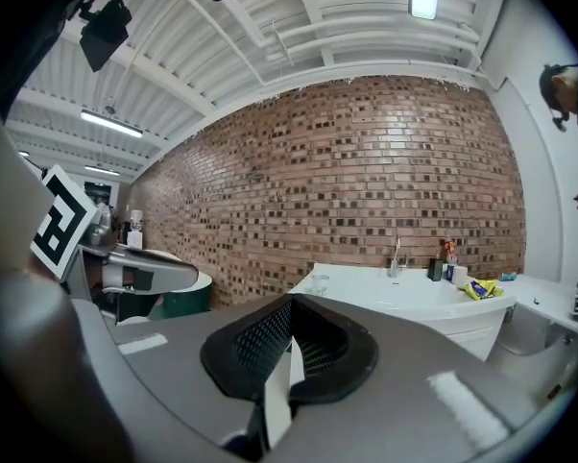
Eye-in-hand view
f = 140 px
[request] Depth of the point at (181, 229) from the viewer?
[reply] 170.1 centimeters
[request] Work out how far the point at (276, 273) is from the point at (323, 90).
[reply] 169.3 centimeters
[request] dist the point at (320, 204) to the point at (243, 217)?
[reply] 69.0 centimeters
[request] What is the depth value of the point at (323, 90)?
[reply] 98.3 centimeters
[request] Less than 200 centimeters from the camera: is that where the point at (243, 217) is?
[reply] yes
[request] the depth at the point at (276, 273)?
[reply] 112.2 centimeters
